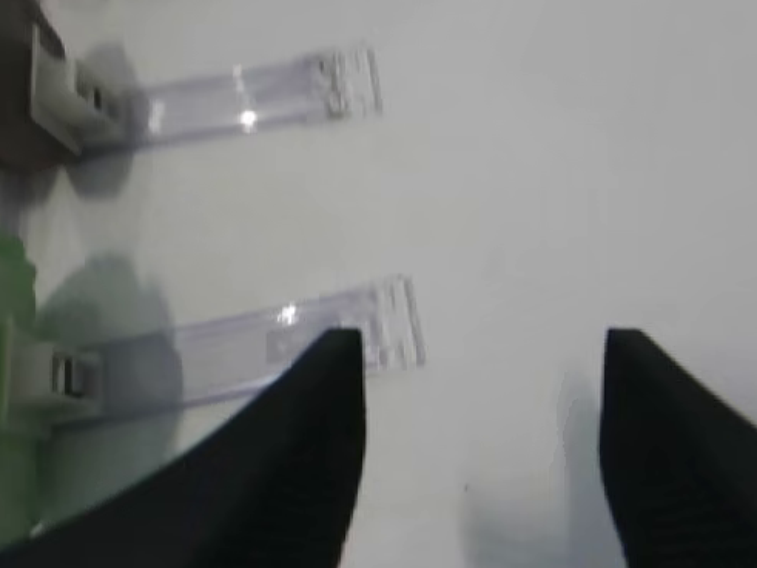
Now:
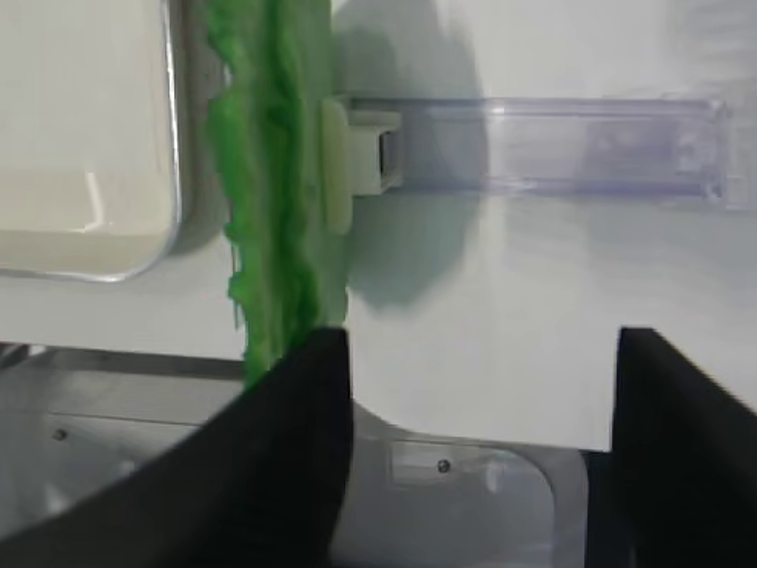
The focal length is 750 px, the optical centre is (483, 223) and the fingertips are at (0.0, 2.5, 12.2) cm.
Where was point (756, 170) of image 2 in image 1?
[406, 338]
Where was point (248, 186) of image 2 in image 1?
out of view
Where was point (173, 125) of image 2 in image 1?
out of view
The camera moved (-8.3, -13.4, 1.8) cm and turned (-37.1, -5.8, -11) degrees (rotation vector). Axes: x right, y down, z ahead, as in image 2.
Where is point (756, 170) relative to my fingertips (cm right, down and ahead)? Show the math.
In image 1: (406, 338)
Lens distortion: small
Without the rotation = (406, 338) rotated by (37.1, 5.8, 11) degrees = (509, -191)
Disparity in y = -191 − 170 = -361 px
Pixels from centre = -191 − 223 = -414 px
Depth = (focal length × move down − pixels from centre × move ahead) / disparity = (750 × (-13.4) − (-414) × 1.8) / (-361) = (-10050 − (-745.2)) / (-361) = -9304.8 / (-361) = 25.8 cm
Right of the camera = (x − centre x) × depth / focal length = (756 − 483) × 25.8 / 750 = 9.4 cm
Down from the camera = (y − centre y) × depth / focal length = (170 − 223) × 25.8 / 750 = -1.8 cm
Offset = (right, down, depth) − fingertips = (9.4, -1.8, 25.8) − (0.0, 2.5, 12.2) = (9.4, -4.3, 13.6) cm
Between the fingers? no
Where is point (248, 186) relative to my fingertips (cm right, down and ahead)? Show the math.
In image 1: out of view, so can't triangulate
Depth ≈ 16.6 cm
Right of the camera = (x − centre x) × depth / focal length = (248 − 483) × 16.6 / 750 = -5.2 cm
Down from the camera = (y − centre y) × depth / focal length = (186 − 223) × 16.6 / 750 = -0.8 cm
Offset = (right, down, depth) − fingertips = (-5.2, -0.8, 16.6) − (0.0, 2.5, 12.2) = (-5.2, -3.3, 4.4) cm
Between the fingers? no
